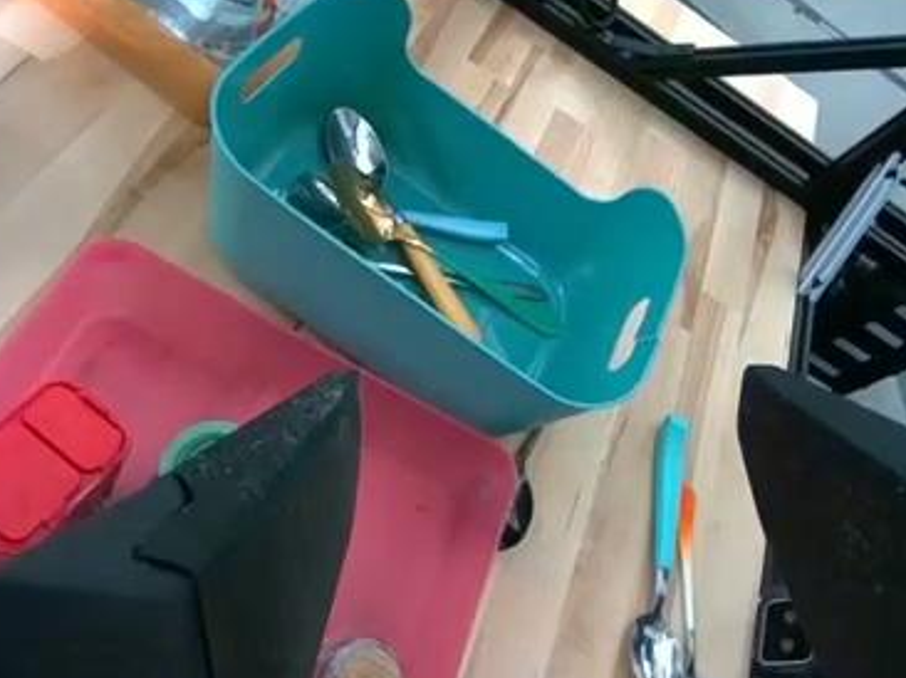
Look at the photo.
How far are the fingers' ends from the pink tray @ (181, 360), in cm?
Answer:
38.6
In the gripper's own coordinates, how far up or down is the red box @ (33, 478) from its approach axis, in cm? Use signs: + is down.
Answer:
13.5
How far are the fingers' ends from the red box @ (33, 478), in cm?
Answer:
28.9
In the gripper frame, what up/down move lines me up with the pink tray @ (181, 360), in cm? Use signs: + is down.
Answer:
15.1
